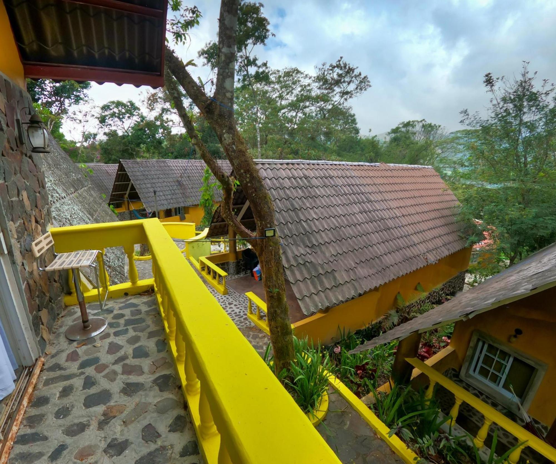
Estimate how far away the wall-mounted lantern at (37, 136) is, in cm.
247.5
